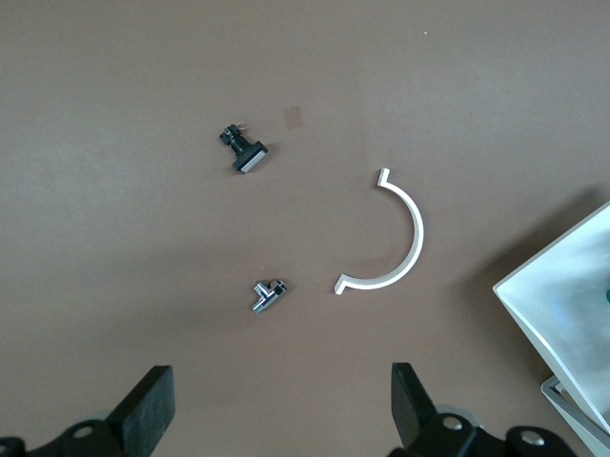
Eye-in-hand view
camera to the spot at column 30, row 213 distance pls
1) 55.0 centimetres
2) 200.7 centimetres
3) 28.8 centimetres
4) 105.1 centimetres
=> 1) 55.0 centimetres
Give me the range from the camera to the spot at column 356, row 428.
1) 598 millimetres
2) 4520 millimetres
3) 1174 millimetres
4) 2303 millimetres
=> 1) 598 millimetres
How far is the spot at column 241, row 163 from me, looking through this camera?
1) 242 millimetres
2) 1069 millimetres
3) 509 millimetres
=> 3) 509 millimetres
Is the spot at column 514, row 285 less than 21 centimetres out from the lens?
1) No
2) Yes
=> 1) No
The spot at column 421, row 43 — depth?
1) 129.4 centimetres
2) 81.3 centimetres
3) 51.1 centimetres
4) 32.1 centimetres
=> 3) 51.1 centimetres
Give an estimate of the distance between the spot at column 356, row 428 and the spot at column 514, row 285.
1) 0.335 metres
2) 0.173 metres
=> 1) 0.335 metres
